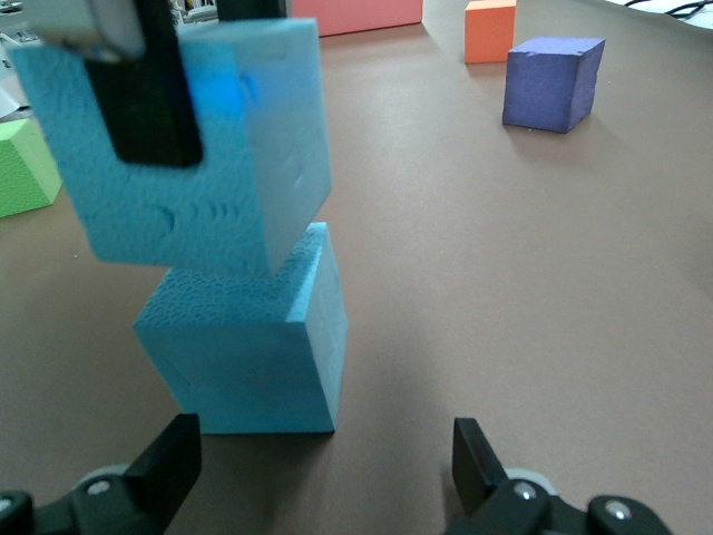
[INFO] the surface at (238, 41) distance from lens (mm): 84
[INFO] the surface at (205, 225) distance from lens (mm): 103
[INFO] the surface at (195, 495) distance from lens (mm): 161
